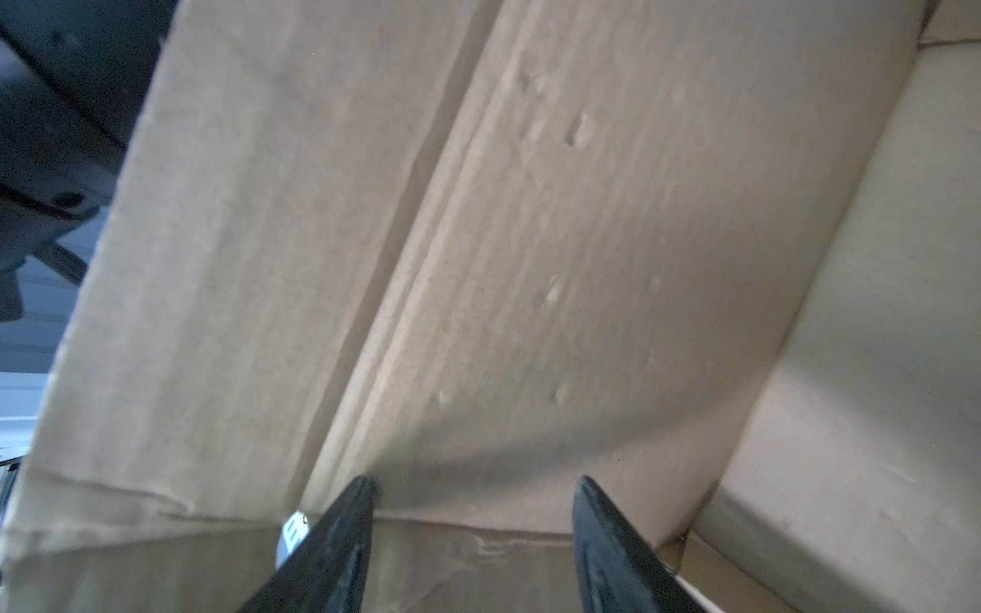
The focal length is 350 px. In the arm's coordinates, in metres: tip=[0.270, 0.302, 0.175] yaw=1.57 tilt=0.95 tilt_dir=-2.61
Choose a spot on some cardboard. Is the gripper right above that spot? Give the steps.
Cardboard: pixel (468, 231)
Going straight down, the gripper lands at: (520, 478)
Offset right in the picture: about 0.017 m (as if seen from straight overhead; perspective puts the point's pixel left of the landing spot)
Offset up in the picture: about 0.059 m
Picture right, in the arm's axes = (cos(yaw), sin(yaw)) = (cos(1.57), sin(1.57)) = (0.001, 1.000)
Picture up, in the arm's axes = (-sin(yaw), cos(yaw)) = (-1.000, 0.001)
Move = offset right * picture right + offset up * picture up = 0.017 * (0.001, 1.000) + 0.059 * (-1.000, 0.001) = (-0.059, 0.017) m
Target = tip + move = (0.270, 0.302) + (-0.059, 0.017) = (0.211, 0.319) m
Distance to move = sqrt((-0.059)^2 + 0.017^2) = 0.061 m
Lined up (within 0.02 m)? 0.061 >= 0.02, so no
